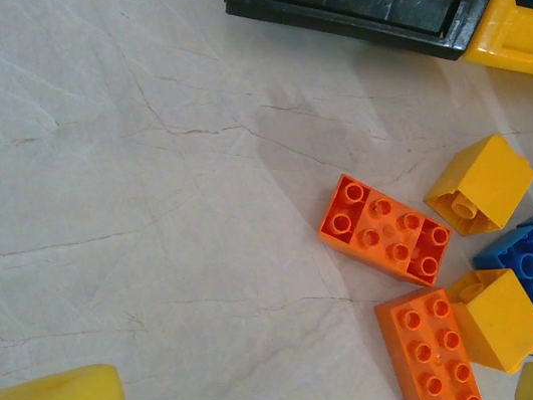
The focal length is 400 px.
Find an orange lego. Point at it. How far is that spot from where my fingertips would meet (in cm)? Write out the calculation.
Where the fingertips would meet: pixel (318, 384), depth: about 9.3 cm
Orange lego: pixel (427, 352), depth: about 18.5 cm
Ahead = object depth - fingertip depth = 18.5 - 9.3 = 9.2 cm
Right of the fingertips: about 5.2 cm
Down from the fingertips: about 2.0 cm
Straight-line distance = sqrt(ahead^2 + right^2 + down^2) = sqrt(9.2^2 + 5.2^2 + 2.0^2) = 10.8 cm
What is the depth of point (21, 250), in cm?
16.7
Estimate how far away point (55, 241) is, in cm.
17.1
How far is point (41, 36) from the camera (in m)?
0.179
